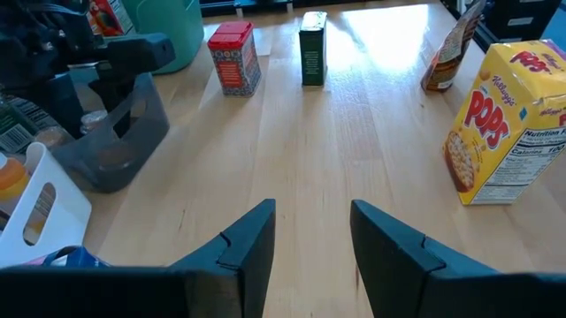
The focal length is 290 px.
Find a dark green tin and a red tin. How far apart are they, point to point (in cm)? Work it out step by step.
Dark green tin: at (311, 46), depth: about 36.3 cm
Red tin: at (235, 57), depth: about 36.3 cm
Gap across the image: about 9.8 cm
Depth gap = 36.3 - 36.3 = 0.0 cm
Distance = sqrt(gap across the image^2 + depth gap^2) = sqrt(9.8^2 + 0.0^2) = 9.8 cm
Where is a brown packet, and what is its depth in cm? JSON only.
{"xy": [447, 57], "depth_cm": 33.8}
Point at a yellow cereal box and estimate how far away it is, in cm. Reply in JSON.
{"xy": [504, 124], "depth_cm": 20.5}
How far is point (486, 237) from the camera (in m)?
0.241
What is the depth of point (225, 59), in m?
0.368
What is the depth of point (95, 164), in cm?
29.1
